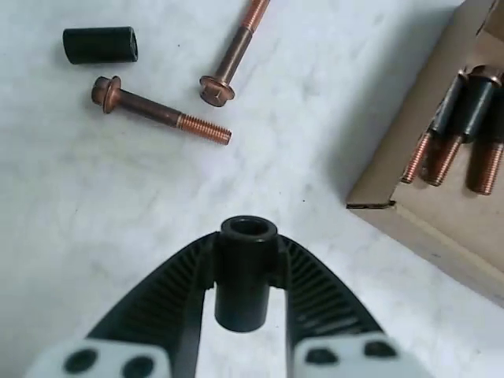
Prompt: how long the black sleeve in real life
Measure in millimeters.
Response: 41

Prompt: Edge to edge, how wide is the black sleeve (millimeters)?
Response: 20

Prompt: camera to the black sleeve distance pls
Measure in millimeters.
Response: 119

